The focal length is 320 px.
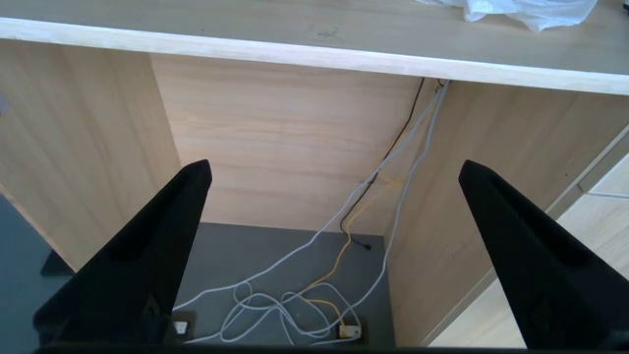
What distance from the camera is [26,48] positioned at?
18.08 inches

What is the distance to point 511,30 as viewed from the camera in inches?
13.17

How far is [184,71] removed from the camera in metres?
0.80

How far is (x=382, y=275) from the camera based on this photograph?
3.758 ft

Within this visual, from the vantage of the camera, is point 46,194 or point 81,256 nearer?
point 46,194

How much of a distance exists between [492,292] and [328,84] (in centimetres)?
57.5

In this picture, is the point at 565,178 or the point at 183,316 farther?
the point at 183,316

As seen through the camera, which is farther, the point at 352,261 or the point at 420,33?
the point at 352,261

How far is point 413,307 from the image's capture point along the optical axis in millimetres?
905

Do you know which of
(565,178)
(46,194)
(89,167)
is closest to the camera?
(565,178)

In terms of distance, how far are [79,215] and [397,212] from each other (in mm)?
868

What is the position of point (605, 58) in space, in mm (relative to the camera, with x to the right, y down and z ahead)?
(261, -115, 296)

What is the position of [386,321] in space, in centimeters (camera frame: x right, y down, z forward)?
(22.6, 44.1, 106.0)

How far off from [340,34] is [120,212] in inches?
25.83

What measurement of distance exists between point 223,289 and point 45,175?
0.70 m

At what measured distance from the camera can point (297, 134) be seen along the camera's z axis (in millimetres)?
931

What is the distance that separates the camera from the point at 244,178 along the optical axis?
3.497 feet

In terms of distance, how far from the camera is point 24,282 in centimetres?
99.2

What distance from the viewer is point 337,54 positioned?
0.26 meters

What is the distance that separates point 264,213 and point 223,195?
6.48 inches

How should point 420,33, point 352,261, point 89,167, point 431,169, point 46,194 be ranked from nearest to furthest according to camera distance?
point 420,33 < point 46,194 < point 89,167 < point 431,169 < point 352,261

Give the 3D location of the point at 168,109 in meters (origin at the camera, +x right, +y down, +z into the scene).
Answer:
(-0.403, -0.204, 0.881)

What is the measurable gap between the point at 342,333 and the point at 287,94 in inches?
29.15
